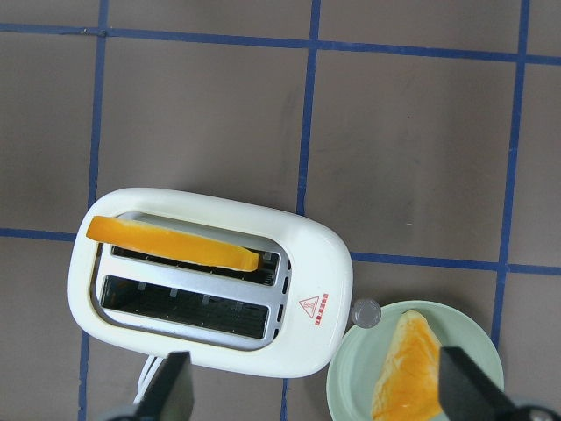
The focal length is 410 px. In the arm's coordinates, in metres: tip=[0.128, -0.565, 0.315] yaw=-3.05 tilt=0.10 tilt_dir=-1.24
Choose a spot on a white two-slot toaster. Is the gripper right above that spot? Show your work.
White two-slot toaster: pixel (272, 320)
Where the gripper would land: (304, 289)
Offset right in the picture ≈ -0.025 m
Offset up in the picture ≈ -0.025 m
Picture right, in the arm's axes = (cos(yaw), sin(yaw)) = (cos(-3.05), sin(-3.05)) = (-0.996, -0.091)
Picture up, in the arm's axes = (-sin(yaw), cos(yaw)) = (0.091, -0.996)
Move = offset right × picture right + offset up × picture up = -0.025 × (-0.996, -0.091) + (-0.025) × (0.091, -0.996) = (0.023, 0.027) m
Goal = tip + move = (0.128, -0.565) + (0.023, 0.027) = (0.151, -0.538) m
Distance to move = √(0.023² + 0.027²) = 0.035 m
Lined up (within 0.02 m)? 0.035 ≥ 0.02, so no
